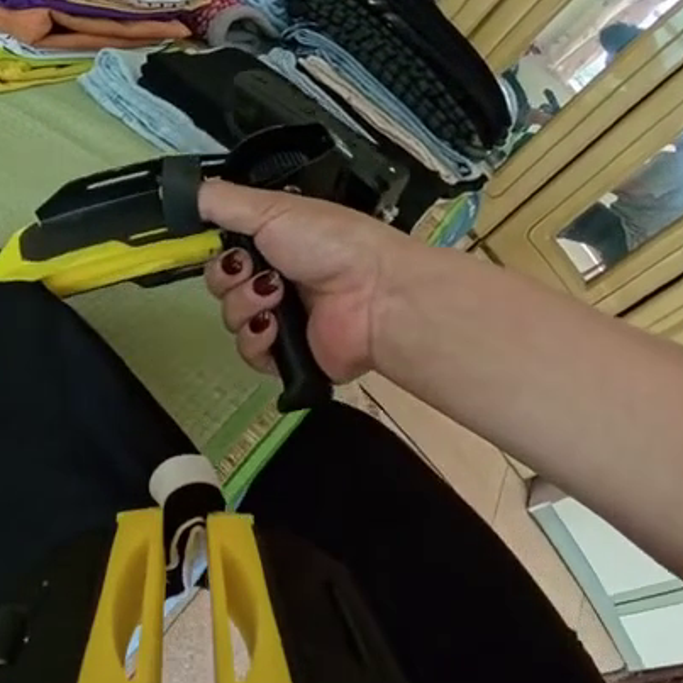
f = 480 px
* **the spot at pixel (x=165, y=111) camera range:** 22 in
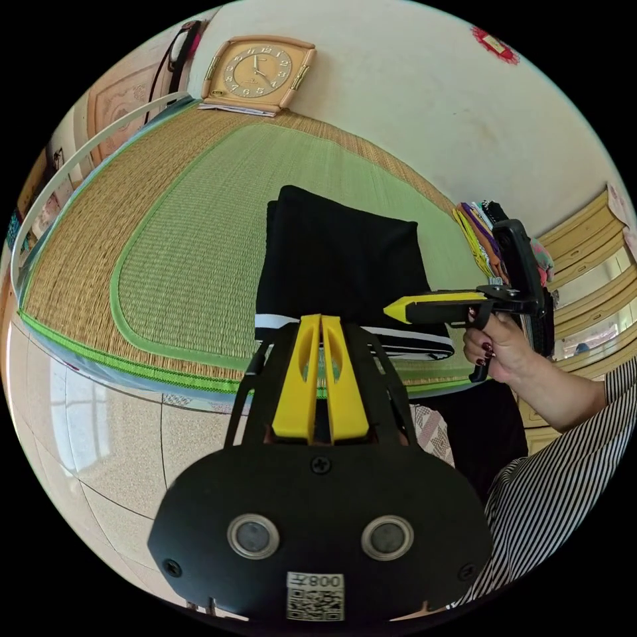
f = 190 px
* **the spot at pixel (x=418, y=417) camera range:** 43 in
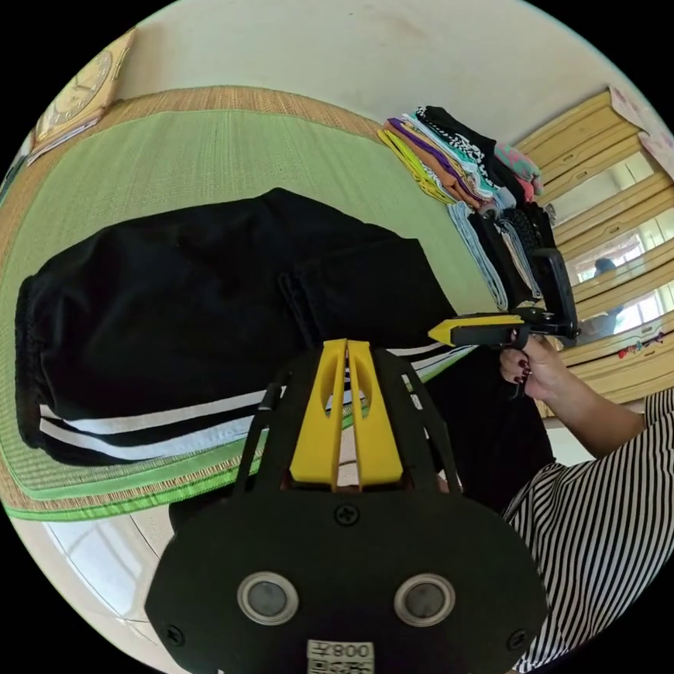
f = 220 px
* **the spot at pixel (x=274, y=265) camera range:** 11 in
